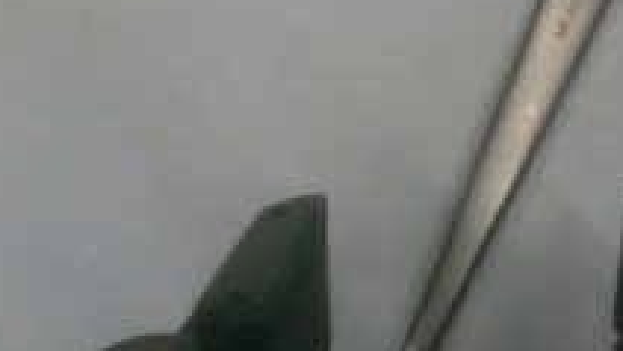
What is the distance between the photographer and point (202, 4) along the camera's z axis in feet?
0.430

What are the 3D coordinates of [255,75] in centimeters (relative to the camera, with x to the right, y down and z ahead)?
(-1.0, -1.9, 12.9)

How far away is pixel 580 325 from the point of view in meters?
0.115

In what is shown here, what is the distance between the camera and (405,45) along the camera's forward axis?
0.123 meters

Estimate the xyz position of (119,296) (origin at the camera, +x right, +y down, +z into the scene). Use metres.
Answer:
(-0.037, 0.024, 0.133)

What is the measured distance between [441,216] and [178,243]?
5.2cm

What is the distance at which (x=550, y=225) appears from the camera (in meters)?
0.116

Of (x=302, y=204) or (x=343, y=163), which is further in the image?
(x=343, y=163)

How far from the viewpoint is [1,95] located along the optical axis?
5.47 inches

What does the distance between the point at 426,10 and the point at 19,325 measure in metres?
0.102

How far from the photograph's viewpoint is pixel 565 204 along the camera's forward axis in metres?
0.116

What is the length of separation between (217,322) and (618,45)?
0.297 ft

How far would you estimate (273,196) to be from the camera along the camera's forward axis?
0.418ft

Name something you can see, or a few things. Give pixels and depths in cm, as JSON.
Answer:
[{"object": "fork", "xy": [497, 160], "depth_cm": 11.8}]

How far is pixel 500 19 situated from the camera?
11.9cm

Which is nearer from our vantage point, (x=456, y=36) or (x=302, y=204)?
(x=302, y=204)

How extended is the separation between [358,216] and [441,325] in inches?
1.03

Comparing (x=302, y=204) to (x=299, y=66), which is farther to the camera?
(x=299, y=66)
